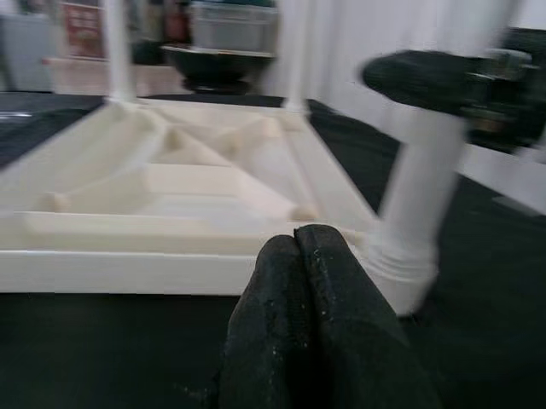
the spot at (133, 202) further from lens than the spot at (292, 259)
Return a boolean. True
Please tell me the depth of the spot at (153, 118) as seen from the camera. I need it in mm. The spot at (153, 118) has a depth from the camera of 497 mm.
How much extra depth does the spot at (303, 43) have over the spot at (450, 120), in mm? The depth of the spot at (303, 43) exceeds that of the spot at (450, 120) by 365 mm.
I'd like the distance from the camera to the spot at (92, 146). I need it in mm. By my estimate, the spot at (92, 146) is 385 mm from the camera.
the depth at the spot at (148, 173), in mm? The depth at the spot at (148, 173) is 321 mm.
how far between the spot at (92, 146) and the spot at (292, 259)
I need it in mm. A straight line from the spot at (92, 146) to the spot at (292, 259) would be 383 mm long.
